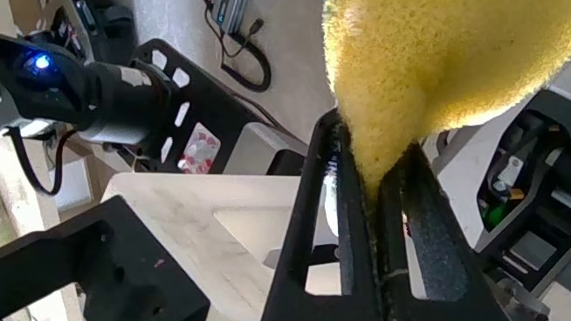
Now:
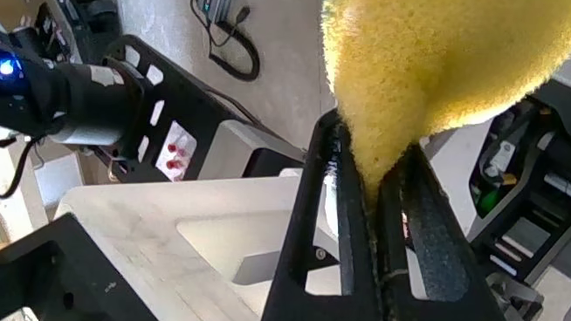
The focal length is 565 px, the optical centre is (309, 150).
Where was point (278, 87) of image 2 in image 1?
[288, 98]
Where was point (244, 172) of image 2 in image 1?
[268, 171]
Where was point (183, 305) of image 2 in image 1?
[226, 283]
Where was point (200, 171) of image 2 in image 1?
[224, 169]
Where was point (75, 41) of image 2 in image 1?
[90, 46]
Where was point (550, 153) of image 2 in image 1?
[558, 169]
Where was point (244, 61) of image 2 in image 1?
[255, 72]
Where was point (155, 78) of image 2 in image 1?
[182, 80]
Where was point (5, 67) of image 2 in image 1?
[41, 61]
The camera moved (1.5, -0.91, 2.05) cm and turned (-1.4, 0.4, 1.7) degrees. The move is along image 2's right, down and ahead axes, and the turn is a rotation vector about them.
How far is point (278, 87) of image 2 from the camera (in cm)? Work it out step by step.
Same point in image 1: (288, 98)
Lens distortion: small
With the camera's turn undone = (288, 98) rotated by (1.4, -0.4, -1.7) degrees = (282, 85)
Shift in x = 282 − 278 = 4 px, too small to triangulate
Depth by eye ≈ 185.6 cm
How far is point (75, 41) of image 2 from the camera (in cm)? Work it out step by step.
Same point in image 1: (90, 46)
Lens distortion: small
With the camera's turn undone = (90, 46) rotated by (1.4, -0.4, -1.7) degrees = (81, 38)
Shift in x = 81 − 75 = 6 px, too small to triangulate
Depth by eye ≈ 219.0 cm
